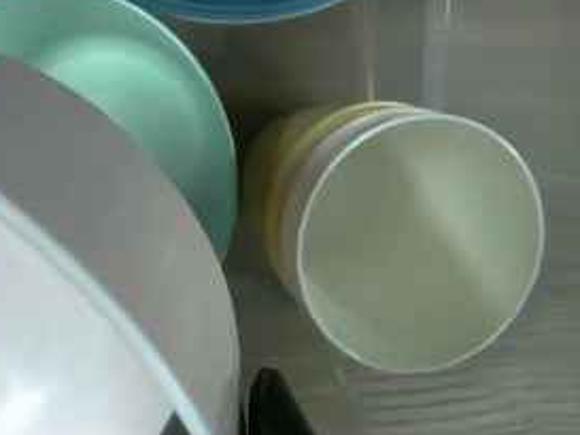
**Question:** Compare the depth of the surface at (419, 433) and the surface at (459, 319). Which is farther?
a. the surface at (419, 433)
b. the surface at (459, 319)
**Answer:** a.

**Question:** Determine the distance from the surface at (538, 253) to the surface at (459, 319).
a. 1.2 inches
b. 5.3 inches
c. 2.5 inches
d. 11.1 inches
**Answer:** a.

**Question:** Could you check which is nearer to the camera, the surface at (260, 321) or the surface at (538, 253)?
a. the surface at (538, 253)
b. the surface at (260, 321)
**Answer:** a.

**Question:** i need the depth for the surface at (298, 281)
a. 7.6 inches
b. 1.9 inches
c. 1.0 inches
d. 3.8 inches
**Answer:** a.

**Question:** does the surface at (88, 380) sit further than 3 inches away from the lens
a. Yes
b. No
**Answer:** a.

